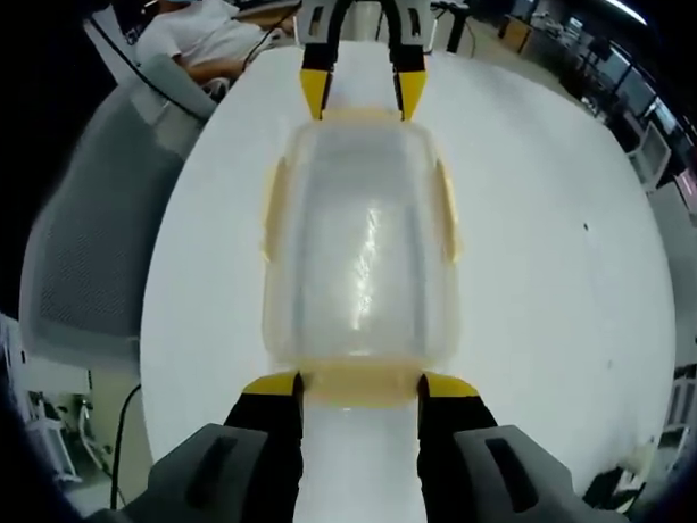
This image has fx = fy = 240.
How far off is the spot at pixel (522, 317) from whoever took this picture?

~18.7 centimeters

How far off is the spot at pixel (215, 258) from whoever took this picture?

~21.5 centimeters

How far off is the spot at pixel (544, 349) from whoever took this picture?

~17.4 centimeters

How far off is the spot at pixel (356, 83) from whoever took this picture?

~30.7 centimeters

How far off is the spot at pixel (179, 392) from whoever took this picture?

~17.0 centimeters

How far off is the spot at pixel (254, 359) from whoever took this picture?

~18.3 centimeters

